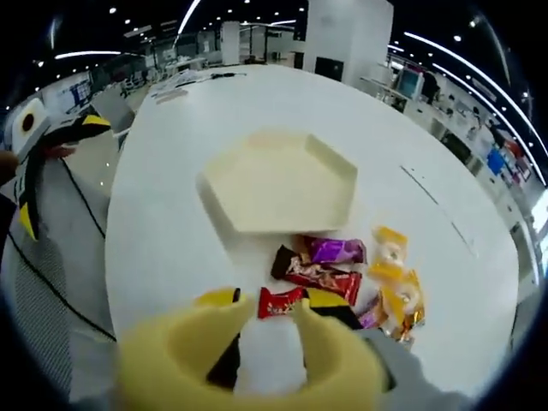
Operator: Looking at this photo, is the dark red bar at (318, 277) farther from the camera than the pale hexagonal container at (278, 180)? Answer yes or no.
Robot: no
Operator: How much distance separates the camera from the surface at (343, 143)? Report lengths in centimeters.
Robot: 34.9 cm
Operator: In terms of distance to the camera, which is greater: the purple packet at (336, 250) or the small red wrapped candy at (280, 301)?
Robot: the purple packet
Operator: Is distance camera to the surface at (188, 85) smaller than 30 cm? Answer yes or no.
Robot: no
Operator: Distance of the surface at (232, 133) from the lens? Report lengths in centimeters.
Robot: 35.0 cm
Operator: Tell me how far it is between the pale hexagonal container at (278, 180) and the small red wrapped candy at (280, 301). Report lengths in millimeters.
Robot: 164 mm
